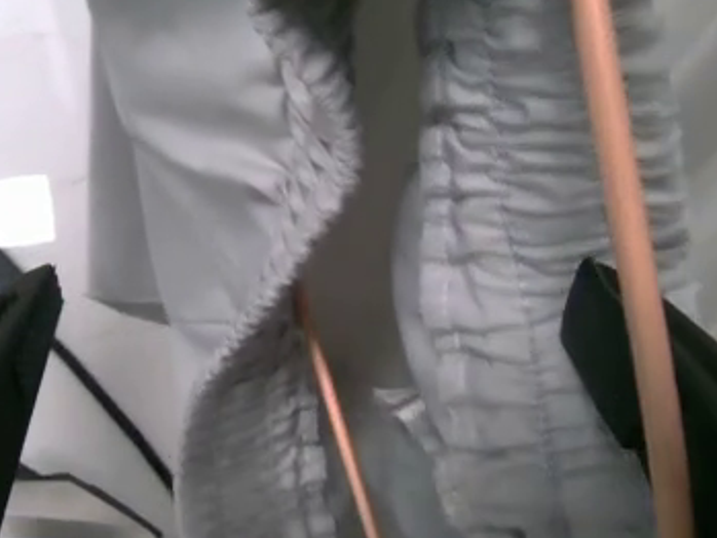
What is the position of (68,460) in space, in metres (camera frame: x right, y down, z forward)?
(-0.479, 0.318, 1.034)

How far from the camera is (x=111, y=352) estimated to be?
3.757 feet

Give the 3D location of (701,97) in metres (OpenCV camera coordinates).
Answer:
(0.570, -0.287, 1.214)

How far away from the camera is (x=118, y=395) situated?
1111 mm

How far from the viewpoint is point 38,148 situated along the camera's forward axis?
129.4 centimetres

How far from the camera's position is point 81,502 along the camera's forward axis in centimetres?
81.0

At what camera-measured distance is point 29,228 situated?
1210mm

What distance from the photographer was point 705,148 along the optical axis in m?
1.243

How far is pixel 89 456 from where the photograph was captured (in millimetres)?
1049

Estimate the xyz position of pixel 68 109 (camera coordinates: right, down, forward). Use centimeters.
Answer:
(-61.5, -34.2, 135.6)

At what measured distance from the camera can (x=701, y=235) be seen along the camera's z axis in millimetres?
1258

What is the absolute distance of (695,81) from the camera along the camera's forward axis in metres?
1.212
